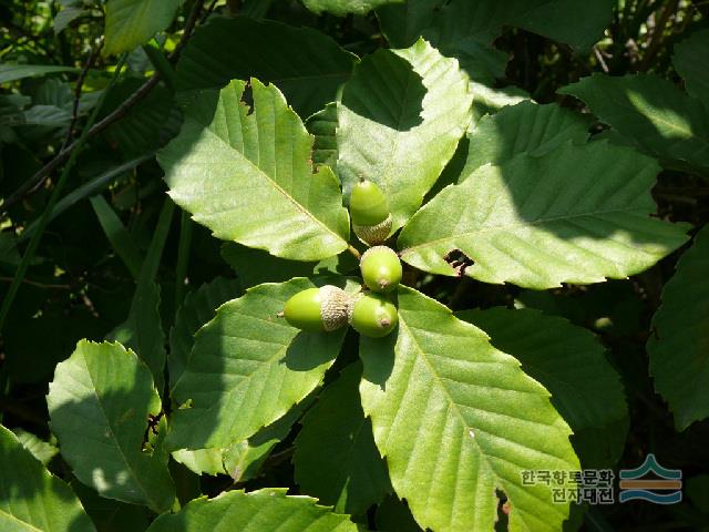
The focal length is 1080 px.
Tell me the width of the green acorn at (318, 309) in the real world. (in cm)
1.3 centimetres.
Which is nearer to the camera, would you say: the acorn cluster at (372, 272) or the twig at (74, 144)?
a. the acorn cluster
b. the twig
a.
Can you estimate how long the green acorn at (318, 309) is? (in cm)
2.0 centimetres.
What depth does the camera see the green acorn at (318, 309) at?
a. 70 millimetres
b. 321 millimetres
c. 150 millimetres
b.
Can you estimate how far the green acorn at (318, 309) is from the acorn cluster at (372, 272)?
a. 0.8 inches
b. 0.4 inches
a.
